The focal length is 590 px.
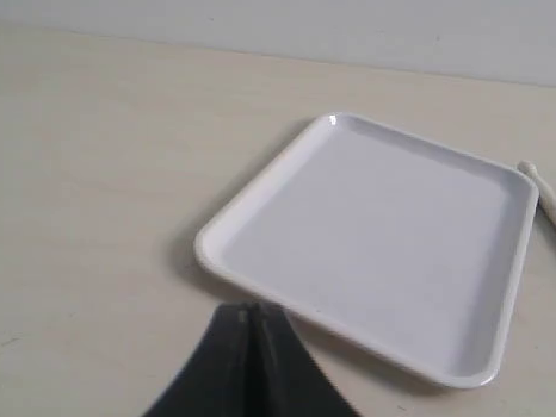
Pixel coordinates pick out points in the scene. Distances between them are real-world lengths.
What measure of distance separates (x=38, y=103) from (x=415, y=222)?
13.52 inches

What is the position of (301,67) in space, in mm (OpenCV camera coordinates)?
(26, -158, 653)

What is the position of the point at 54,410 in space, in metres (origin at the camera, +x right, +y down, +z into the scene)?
(-0.110, 0.099, 0.289)

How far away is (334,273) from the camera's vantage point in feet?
1.288

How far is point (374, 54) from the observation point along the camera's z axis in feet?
2.187

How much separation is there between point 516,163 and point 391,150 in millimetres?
113

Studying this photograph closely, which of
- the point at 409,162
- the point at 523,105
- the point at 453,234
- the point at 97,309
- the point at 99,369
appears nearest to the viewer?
the point at 99,369

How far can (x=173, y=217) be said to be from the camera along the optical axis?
0.417 m

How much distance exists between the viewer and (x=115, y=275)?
0.365 m

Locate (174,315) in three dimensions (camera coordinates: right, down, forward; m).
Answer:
(-0.061, 0.063, 0.347)

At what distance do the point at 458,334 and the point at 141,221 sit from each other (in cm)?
22.1

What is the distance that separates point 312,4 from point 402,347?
0.411 m

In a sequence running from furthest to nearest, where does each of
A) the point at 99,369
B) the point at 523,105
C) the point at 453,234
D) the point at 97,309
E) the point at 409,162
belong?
the point at 523,105, the point at 409,162, the point at 453,234, the point at 97,309, the point at 99,369

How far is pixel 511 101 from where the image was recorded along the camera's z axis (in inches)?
25.47

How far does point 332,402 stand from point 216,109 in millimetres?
491

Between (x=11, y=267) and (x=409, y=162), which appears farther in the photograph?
(x=409, y=162)

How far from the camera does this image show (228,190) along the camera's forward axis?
453 millimetres

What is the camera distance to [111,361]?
12.42 inches

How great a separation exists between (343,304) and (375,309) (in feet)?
0.066

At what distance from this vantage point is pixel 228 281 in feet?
1.199

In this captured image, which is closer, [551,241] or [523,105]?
[551,241]

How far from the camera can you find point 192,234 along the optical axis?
406 mm

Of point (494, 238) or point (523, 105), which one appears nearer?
point (494, 238)
